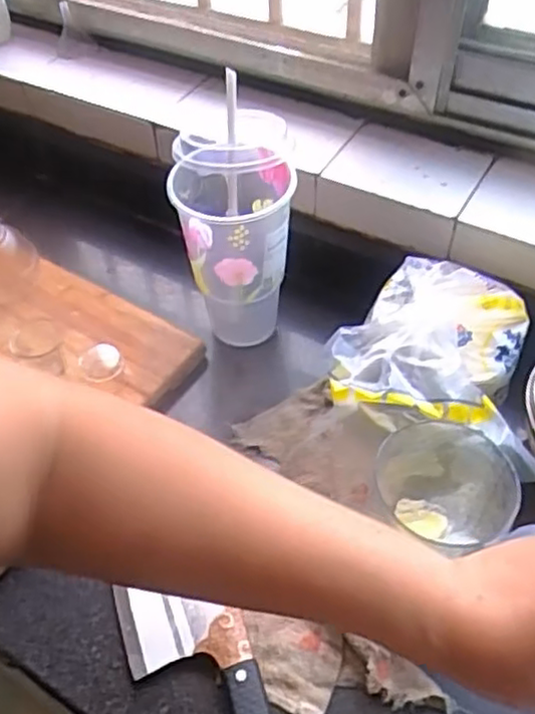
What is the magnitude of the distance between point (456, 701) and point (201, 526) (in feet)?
0.928

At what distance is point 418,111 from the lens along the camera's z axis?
68.8 centimetres

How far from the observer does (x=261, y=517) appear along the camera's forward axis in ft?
1.048

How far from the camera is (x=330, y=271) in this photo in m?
0.700

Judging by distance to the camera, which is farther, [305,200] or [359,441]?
[305,200]

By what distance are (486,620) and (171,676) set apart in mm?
266

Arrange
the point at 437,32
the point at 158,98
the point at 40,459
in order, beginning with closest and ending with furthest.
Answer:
the point at 40,459, the point at 437,32, the point at 158,98

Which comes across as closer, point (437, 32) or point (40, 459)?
point (40, 459)

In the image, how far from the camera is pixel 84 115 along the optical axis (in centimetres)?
79.1

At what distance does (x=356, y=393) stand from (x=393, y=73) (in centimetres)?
36.2

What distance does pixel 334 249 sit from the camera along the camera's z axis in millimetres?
693

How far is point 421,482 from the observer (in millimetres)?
506

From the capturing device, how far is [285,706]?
487mm

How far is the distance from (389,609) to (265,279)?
0.358m

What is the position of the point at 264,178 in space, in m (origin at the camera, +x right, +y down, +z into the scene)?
(-0.003, -0.160, 0.614)

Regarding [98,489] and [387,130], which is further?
[387,130]

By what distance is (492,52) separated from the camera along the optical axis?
633 millimetres

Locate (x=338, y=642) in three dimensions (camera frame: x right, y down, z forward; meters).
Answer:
(0.049, 0.199, 0.504)

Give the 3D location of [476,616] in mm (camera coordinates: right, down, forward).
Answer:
(91, 113, 317)

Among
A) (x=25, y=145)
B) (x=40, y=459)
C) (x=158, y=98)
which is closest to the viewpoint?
(x=40, y=459)

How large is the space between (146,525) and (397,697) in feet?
0.882

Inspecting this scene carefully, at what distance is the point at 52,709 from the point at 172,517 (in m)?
1.053

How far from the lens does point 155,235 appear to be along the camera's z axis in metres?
0.837
